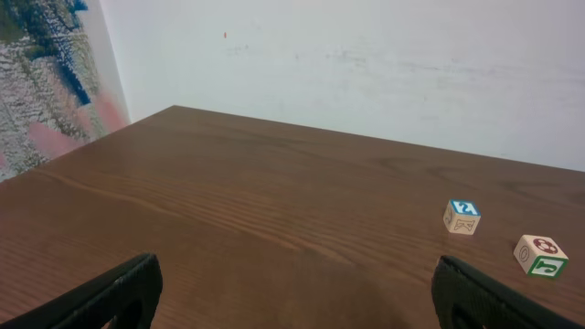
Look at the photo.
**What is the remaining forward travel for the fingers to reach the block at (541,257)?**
Something like 0.158 metres.

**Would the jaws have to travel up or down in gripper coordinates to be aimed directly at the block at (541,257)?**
Go down.

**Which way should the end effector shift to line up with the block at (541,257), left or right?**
Pretty sure it's right.

